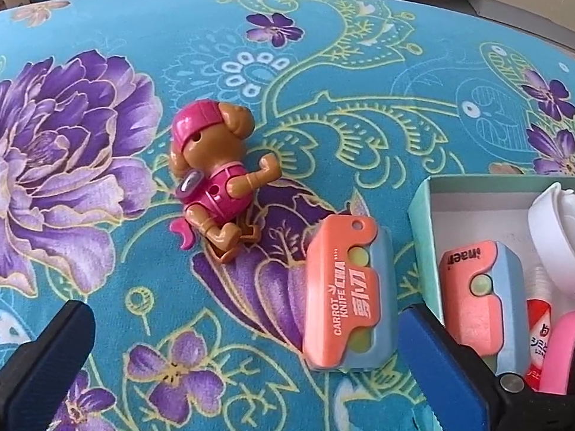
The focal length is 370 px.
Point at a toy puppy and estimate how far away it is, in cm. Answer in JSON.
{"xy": [208, 130], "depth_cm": 17.0}
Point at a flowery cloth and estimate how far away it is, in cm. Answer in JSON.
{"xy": [13, 184], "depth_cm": 19.8}
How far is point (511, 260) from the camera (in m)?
0.13
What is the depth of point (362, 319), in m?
0.14
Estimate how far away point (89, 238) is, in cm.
17.8
